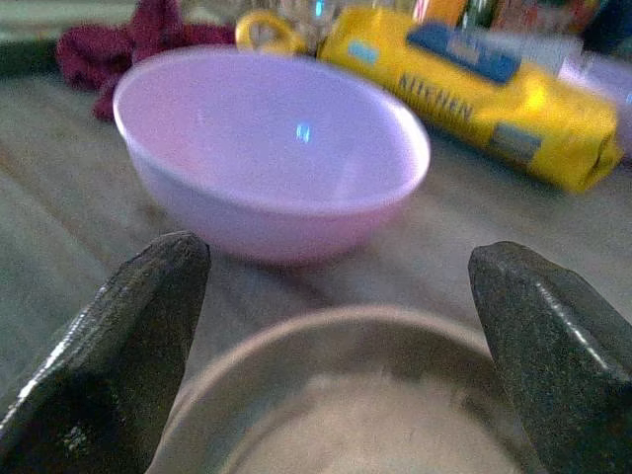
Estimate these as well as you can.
**How far into the scene is point x=12, y=284, counting from the camera?
(A) 0.050 m
(B) 0.167 m
(C) 0.091 m
(D) 0.027 m**
(B) 0.167 m

**Please compare point x=49, y=246 and point x=437, y=200 and say which is nearer to the camera.
(A) point x=437, y=200
(B) point x=49, y=246**
(B) point x=49, y=246

**Of the two, point x=449, y=378 and point x=487, y=140, which one is farther back?
(A) point x=487, y=140
(B) point x=449, y=378**
(A) point x=487, y=140

**Need depth of point x=106, y=149 from the camera.
(A) 0.417 m
(B) 0.241 m**
(B) 0.241 m

**Range to point x=364, y=403?
(A) 0.073 m
(B) 0.019 m
(C) 0.142 m
(D) 0.038 m**
(C) 0.142 m

